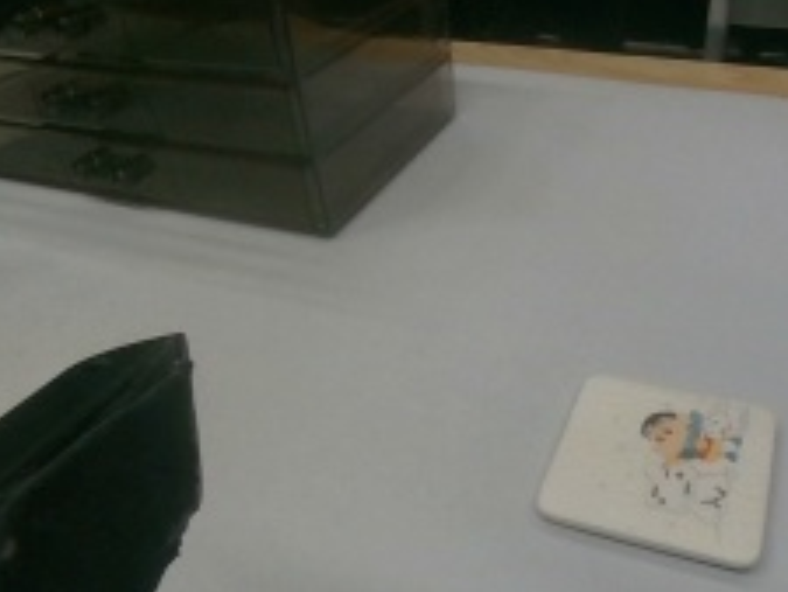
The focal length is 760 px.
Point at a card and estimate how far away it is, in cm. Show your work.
Pixel: (660, 467)
Endpoints: (561, 441), (768, 492)
Span in pixels = sqrt((768 - 561)**2 + (492 - 441)**2) = 213 px
Real span ~ 5.8 cm
Depth = focal length * real span / span in pixels = 760 * 5.8 / 213 = 20.7 cm
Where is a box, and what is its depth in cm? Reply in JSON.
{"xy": [187, 61], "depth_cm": 30.2}
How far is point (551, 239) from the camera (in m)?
0.32
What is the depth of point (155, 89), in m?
0.32
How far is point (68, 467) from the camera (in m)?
0.06
